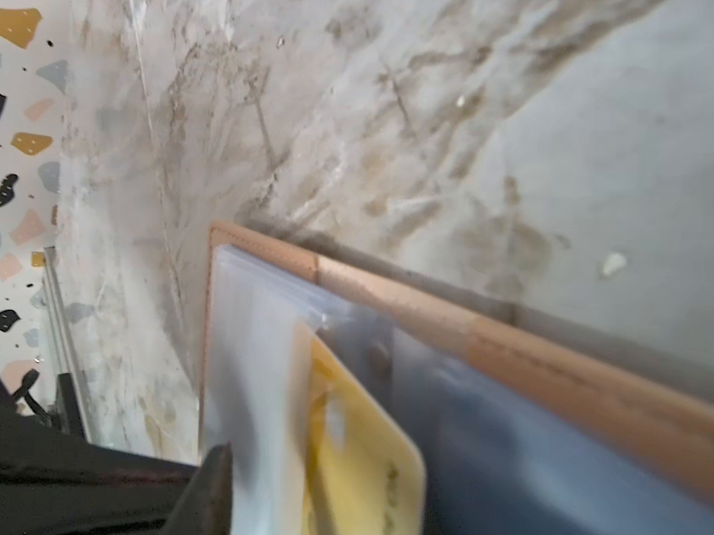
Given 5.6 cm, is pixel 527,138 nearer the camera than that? no
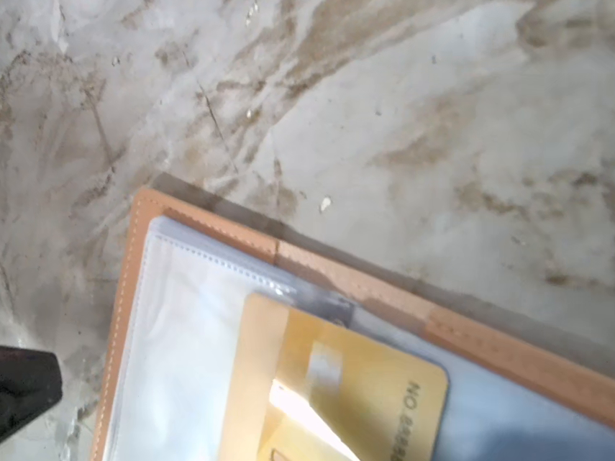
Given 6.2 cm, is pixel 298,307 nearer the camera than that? no
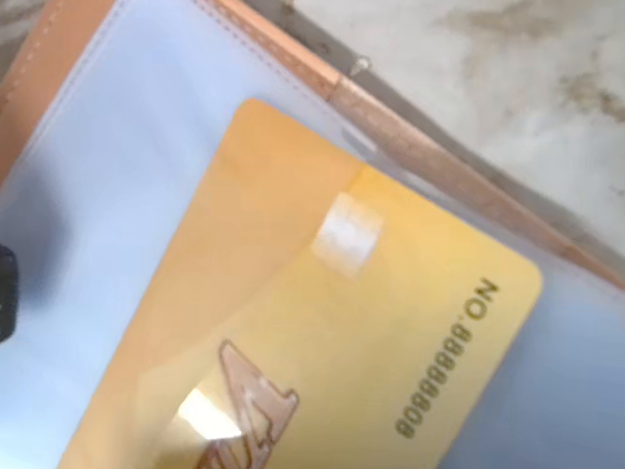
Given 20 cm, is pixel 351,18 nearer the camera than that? yes
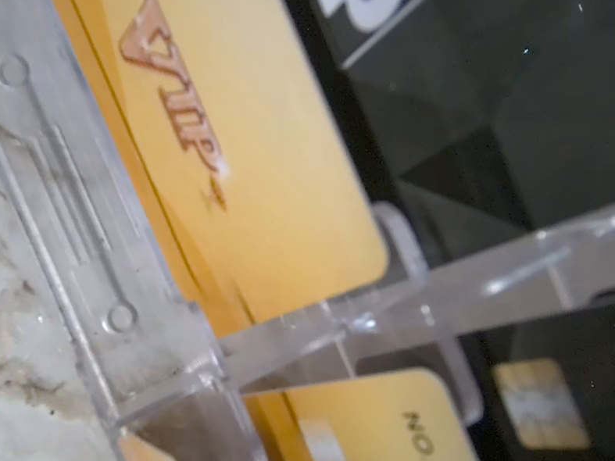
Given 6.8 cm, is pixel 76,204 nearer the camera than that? no
